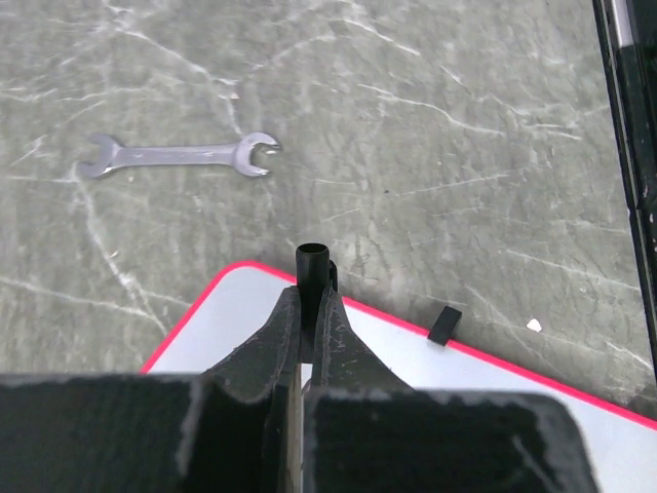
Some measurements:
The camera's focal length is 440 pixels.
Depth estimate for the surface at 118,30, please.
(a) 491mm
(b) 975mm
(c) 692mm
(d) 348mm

(a) 491mm

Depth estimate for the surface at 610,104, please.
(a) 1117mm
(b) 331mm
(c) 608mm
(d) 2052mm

(b) 331mm

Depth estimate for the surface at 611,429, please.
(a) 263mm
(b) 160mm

(a) 263mm

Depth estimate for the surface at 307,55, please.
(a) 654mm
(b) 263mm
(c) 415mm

(c) 415mm

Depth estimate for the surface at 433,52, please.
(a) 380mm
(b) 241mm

(a) 380mm

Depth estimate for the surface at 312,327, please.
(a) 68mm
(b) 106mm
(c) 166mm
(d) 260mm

(b) 106mm

